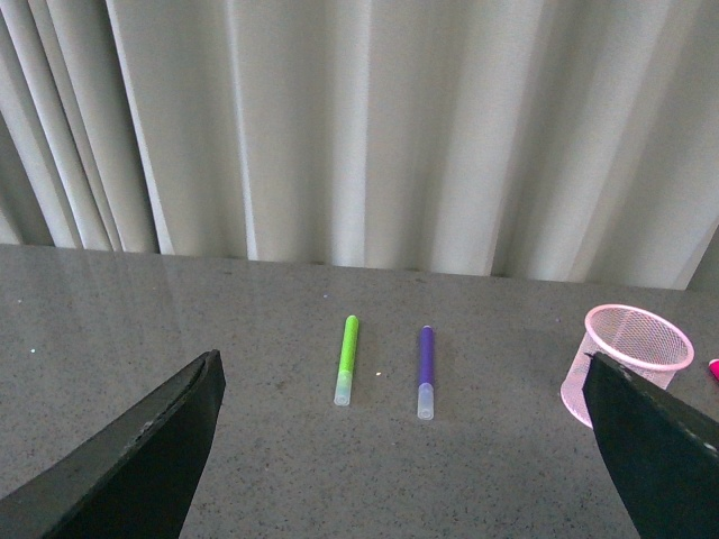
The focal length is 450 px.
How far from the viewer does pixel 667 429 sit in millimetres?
76

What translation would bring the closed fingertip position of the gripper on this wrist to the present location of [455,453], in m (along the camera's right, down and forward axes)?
(0.079, 0.140, 0.303)

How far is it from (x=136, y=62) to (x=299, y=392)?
0.429m

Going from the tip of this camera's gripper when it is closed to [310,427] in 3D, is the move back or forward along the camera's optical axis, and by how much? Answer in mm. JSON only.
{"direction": "forward", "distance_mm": 321}

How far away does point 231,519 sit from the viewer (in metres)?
0.343

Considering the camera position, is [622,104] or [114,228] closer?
[622,104]

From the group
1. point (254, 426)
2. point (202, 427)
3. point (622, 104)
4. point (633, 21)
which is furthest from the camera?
point (622, 104)

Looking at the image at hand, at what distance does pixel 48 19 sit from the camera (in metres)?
0.516

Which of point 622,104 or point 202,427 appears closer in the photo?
point 202,427

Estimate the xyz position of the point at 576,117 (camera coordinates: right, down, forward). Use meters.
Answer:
(0.280, -0.204, 0.571)

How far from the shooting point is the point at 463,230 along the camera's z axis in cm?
64.7

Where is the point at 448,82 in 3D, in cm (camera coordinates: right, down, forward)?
(11.2, -24.1, 55.7)

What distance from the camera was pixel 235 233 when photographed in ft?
2.294

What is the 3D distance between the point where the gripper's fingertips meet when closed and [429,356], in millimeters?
416

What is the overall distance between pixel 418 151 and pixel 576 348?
324 mm

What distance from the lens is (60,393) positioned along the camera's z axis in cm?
44.8

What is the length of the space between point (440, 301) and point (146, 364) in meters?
0.377

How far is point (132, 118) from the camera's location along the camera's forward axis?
0.599 m

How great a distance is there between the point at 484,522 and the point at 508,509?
2.6cm

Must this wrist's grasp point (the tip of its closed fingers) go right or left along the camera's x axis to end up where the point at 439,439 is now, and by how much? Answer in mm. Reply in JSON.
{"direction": "right", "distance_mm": 67}

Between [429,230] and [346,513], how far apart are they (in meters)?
0.430

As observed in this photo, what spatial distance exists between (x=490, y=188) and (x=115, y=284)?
21.20 inches

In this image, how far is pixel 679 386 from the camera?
49.6 cm

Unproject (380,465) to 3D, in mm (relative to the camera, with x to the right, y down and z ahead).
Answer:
(19, 166, 390)

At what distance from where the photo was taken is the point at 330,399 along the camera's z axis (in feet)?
1.493

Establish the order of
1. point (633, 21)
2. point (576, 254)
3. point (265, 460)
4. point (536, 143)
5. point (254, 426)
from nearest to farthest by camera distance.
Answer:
point (265, 460)
point (254, 426)
point (633, 21)
point (536, 143)
point (576, 254)
